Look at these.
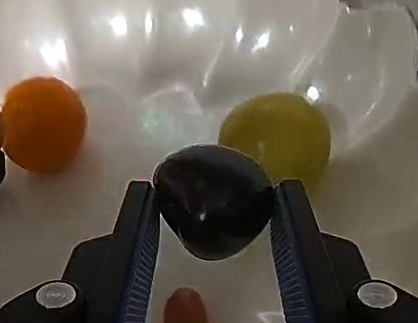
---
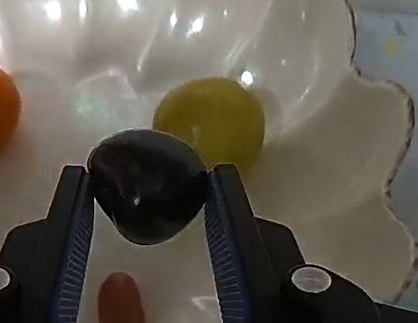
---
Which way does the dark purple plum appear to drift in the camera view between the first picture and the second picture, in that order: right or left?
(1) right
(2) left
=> 2
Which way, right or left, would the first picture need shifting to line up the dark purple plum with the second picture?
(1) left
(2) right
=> 1
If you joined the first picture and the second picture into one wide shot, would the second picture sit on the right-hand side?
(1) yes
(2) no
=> 1
